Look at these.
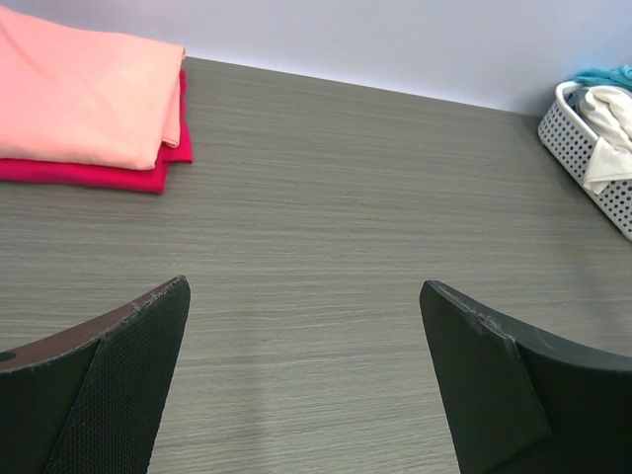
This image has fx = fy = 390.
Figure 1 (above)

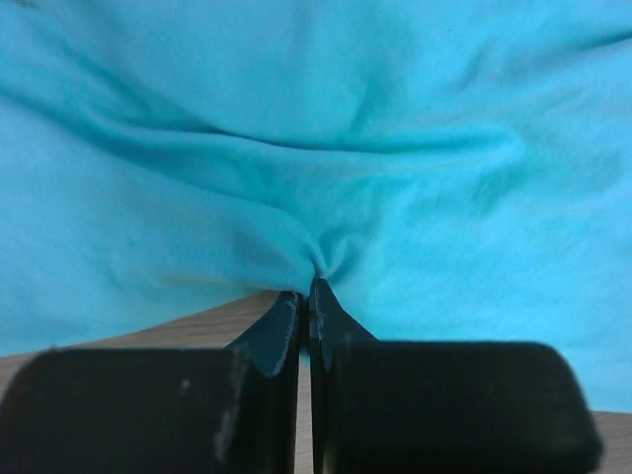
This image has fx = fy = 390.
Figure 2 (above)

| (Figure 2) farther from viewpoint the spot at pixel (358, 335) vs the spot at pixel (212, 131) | The spot at pixel (212, 131) |
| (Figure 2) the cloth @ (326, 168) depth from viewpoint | 14 cm |
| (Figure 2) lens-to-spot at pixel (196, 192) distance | 14 cm |
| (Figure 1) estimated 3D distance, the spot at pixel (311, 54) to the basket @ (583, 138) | 48 cm |
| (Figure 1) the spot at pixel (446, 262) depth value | 50 cm |
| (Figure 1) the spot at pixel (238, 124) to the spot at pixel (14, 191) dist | 27 cm |
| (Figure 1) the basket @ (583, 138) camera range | 65 cm |
